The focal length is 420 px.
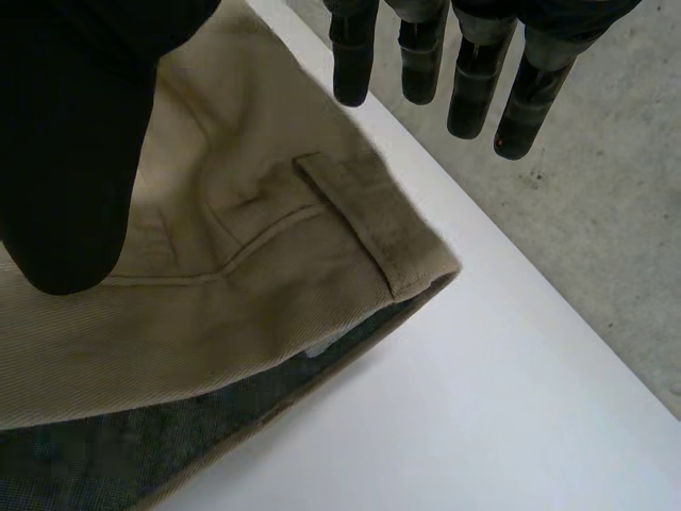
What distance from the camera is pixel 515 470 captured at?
23.2 cm

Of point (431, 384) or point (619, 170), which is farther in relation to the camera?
point (619, 170)

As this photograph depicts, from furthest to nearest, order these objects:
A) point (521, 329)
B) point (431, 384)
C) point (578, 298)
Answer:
point (578, 298) > point (521, 329) > point (431, 384)

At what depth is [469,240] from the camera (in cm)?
45.3

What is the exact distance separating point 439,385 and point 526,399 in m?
0.09

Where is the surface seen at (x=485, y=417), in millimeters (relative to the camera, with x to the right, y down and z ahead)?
(87, 97, 245)

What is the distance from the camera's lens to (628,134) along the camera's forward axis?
17.94 inches

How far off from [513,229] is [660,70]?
220mm

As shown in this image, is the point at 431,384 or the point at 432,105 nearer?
the point at 431,384

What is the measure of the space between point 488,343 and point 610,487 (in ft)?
0.40

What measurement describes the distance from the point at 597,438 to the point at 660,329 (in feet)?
0.76

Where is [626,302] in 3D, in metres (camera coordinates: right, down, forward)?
(0.337, 0.059, 0.484)

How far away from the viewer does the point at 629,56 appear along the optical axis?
444 mm

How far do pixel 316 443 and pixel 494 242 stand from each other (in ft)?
1.26

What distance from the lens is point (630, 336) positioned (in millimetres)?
487

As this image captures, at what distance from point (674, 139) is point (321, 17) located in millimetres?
491

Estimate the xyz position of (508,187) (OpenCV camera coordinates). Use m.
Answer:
(0.218, -0.082, 0.533)

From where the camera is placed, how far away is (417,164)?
52.7 cm

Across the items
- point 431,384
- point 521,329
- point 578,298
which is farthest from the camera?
point 578,298

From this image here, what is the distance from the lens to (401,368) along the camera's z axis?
0.23 metres

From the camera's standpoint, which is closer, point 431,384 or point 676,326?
point 431,384

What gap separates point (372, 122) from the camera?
1.749 feet

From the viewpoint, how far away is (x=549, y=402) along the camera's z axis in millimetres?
305
